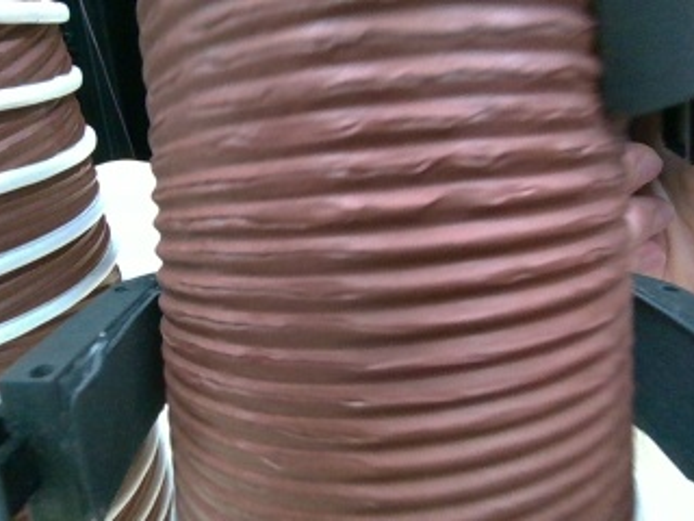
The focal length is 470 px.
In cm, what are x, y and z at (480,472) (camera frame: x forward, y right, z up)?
(5.4, 1.5, -2.4)

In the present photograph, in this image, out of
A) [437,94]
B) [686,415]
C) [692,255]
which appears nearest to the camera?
[437,94]

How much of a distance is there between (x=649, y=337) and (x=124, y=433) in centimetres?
8.2

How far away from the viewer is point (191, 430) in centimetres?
6.6

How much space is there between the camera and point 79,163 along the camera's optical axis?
10.9cm

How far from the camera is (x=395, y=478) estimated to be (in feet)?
0.178

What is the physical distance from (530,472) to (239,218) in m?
0.046

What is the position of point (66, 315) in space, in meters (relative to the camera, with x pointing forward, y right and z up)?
(0.109, -0.066, -0.013)

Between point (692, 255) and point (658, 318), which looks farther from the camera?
point (692, 255)

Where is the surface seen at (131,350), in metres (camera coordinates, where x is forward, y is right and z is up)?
(0.072, -0.033, -0.014)

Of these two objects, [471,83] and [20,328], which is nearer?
[471,83]

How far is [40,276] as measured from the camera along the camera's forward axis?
0.334ft

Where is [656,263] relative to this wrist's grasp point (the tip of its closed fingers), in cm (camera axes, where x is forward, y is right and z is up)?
(4.0, 9.3, 0.7)

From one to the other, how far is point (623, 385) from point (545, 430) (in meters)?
0.016

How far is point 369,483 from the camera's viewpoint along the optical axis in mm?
55

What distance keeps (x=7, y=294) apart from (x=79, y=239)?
0.068ft

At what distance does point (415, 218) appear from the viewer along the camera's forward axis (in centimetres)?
5.0

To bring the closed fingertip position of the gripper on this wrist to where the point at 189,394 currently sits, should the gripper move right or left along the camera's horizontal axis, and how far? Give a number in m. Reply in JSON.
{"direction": "left", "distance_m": 0.030}

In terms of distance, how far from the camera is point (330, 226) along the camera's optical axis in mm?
51

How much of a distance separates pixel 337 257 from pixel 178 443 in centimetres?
4.2

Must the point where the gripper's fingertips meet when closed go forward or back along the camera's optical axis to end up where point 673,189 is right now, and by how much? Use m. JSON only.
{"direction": "forward", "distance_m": 0.034}

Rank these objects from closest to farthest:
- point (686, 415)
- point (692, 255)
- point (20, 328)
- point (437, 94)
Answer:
point (437, 94) < point (686, 415) < point (20, 328) < point (692, 255)

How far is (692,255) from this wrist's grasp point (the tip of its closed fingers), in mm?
113

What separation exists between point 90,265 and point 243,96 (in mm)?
84

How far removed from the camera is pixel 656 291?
7.6 cm

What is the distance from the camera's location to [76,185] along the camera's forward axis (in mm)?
110
